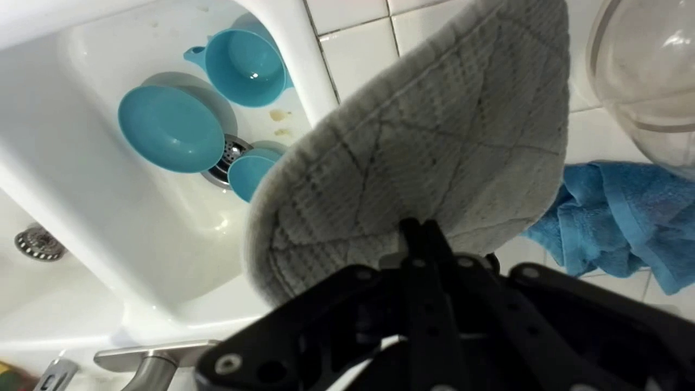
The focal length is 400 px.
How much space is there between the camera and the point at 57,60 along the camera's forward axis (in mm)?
499

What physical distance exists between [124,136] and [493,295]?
0.601 metres

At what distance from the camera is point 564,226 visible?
364 mm

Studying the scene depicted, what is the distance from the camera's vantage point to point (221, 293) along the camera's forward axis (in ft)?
2.067

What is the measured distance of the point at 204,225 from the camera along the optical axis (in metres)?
0.721

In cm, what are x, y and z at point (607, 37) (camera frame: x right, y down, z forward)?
(17.3, -10.9, 26.8)

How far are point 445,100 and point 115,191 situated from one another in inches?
22.79

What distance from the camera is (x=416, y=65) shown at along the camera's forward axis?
125mm

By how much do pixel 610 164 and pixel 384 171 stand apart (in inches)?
11.93

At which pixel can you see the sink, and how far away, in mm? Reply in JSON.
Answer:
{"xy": [179, 228], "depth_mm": 686}

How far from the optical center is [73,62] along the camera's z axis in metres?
0.514

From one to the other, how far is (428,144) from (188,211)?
0.641 meters

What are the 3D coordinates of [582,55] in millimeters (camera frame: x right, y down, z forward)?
(168, -104, 289)

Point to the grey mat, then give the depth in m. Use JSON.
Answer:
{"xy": [423, 136], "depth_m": 0.141}

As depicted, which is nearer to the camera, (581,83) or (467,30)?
(467,30)

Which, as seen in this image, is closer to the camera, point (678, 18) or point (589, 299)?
point (589, 299)

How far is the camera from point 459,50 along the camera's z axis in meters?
0.129

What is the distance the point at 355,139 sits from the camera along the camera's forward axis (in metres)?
0.129

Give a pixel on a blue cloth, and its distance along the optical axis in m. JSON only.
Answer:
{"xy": [624, 217], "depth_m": 0.358}

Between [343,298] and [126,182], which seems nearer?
[343,298]
